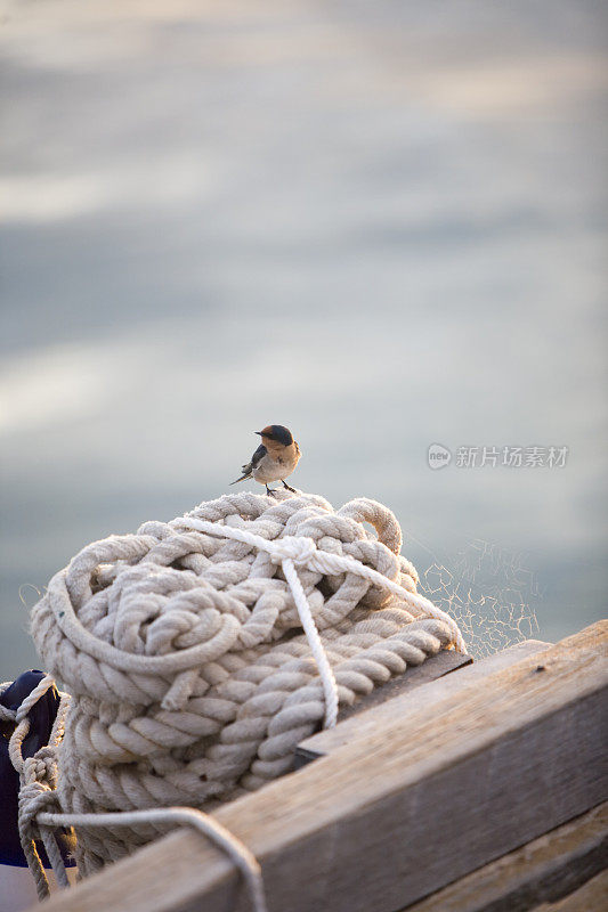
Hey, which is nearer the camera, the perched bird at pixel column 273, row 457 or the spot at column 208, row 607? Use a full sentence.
Of the perched bird at pixel column 273, row 457 and the spot at column 208, row 607, nearest the camera position is the spot at column 208, row 607.
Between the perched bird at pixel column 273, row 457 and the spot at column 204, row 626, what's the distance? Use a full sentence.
The estimated distance from the spot at column 204, row 626 to the perched bird at pixel column 273, row 457 is 120.6 cm.
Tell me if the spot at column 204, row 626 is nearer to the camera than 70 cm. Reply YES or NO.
NO
